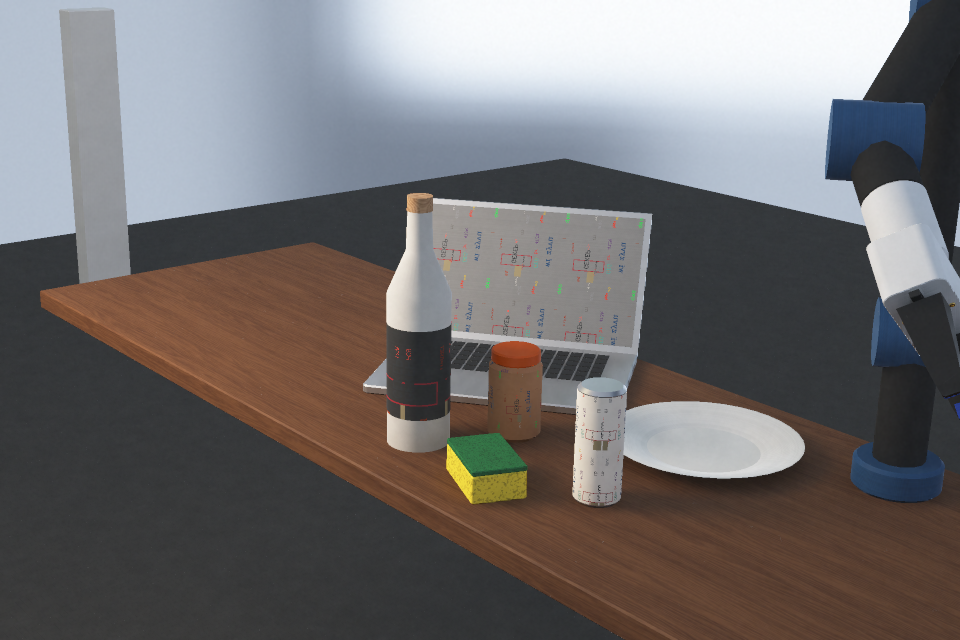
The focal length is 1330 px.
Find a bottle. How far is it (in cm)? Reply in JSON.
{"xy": [419, 340], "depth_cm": 152.2}
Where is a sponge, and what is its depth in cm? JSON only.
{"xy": [486, 468], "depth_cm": 143.0}
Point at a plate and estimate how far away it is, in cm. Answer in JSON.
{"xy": [709, 440], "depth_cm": 160.8}
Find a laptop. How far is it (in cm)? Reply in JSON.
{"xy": [540, 293], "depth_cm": 192.2}
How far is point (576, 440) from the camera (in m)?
1.425
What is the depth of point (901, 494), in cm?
145.4
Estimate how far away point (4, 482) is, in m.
3.512
